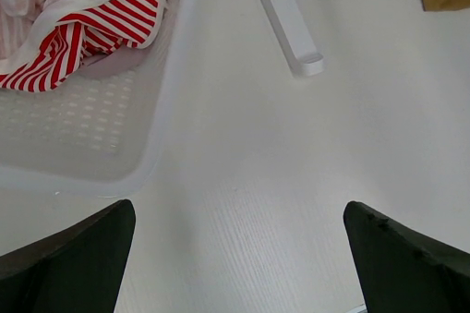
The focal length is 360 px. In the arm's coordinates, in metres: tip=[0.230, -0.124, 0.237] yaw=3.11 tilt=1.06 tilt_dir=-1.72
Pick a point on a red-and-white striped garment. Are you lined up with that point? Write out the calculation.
Red-and-white striped garment: pixel (39, 5)
Spot straight below the gripper: (197, 220)
Error right in the image ≈ -0.132 m
Error up in the image ≈ 0.154 m
Image right, in the arm's axes = (cos(yaw), sin(yaw)) = (cos(3.11), sin(3.11)) = (-1.000, 0.032)
Image up, in the arm's axes = (-sin(yaw), cos(yaw)) = (-0.032, -1.000)
Move = error right · image right + error up · image up = -0.132 · (-1.000, 0.032) + 0.154 · (-0.032, -1.000) = (0.127, -0.158) m
New position = tip + move = (0.230, -0.124) + (0.127, -0.158) = (0.357, -0.282) m
Length of the move = √(0.127² + (-0.158)²) = 0.203 m
Lined up (within 0.02 m)? 0.203 ≥ 0.02, so no
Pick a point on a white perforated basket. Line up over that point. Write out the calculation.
White perforated basket: pixel (86, 137)
Spot straight below the gripper: (197, 220)
Error right in the image ≈ -0.114 m
Error up in the image ≈ 0.079 m
Image right, in the arm's axes = (cos(yaw), sin(yaw)) = (cos(3.11), sin(3.11)) = (-1.000, 0.032)
Image up, in the arm's axes = (-sin(yaw), cos(yaw)) = (-0.032, -1.000)
Move = error right · image right + error up · image up = -0.114 · (-1.000, 0.032) + 0.079 · (-0.032, -1.000) = (0.111, -0.083) m
New position = tip + move = (0.230, -0.124) + (0.111, -0.083) = (0.341, -0.207) m
Length of the move = √(0.111² + (-0.083)²) = 0.139 m
Lined up to begin with (within 0.02 m)? 0.139 ≥ 0.02, so no
